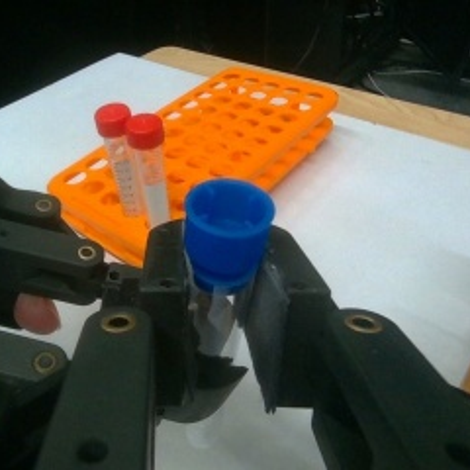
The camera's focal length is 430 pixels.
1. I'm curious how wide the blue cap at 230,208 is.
~1.3 cm.
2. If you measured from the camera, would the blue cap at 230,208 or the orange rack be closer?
The blue cap.
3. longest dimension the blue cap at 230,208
~1.9 cm.
